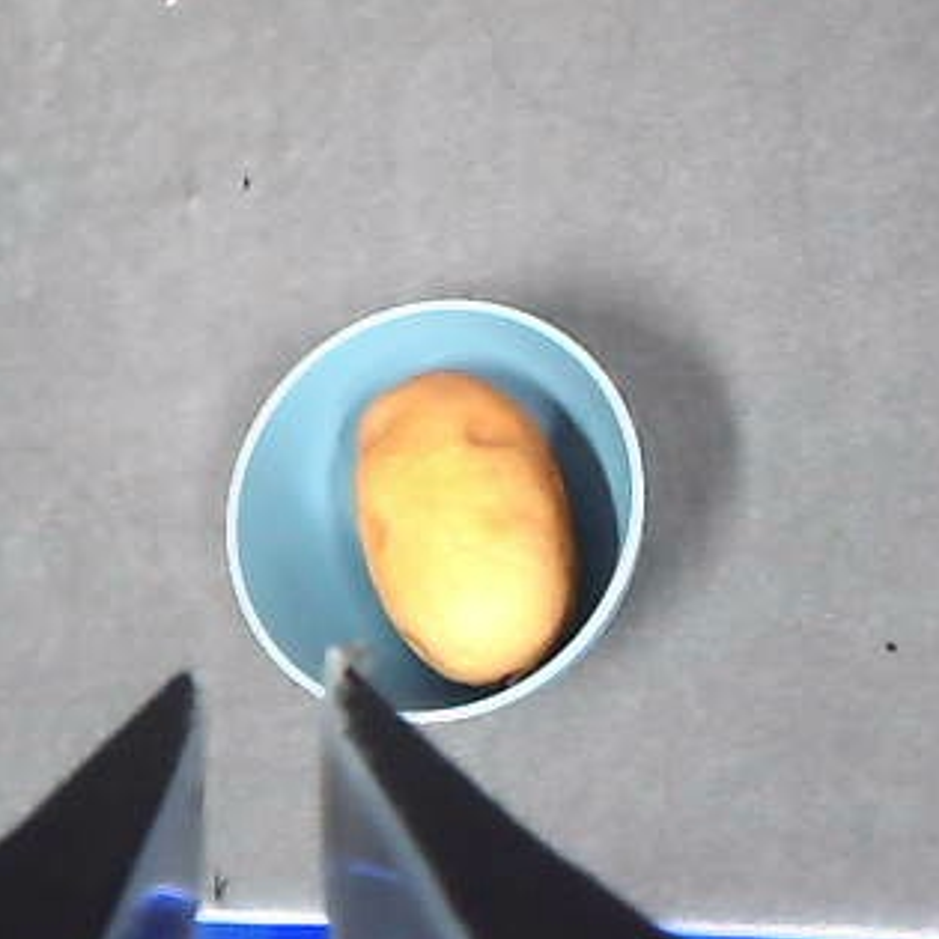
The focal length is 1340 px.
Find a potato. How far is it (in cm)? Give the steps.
Location: (463, 526)
Opposite edges: (427, 372), (504, 682)
Apparent size = √((504 - 427)² + (682 - 372)²) = 319 px
Actual size ≈ 9.1 cm
Depth = focal length · actual size / apparent size = 1340 · 9.1 / 319 = 38.2 cm
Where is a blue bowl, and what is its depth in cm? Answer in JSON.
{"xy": [302, 538], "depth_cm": 41.1}
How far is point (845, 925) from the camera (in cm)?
34.6
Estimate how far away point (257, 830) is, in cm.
42.1
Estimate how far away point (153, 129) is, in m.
0.53
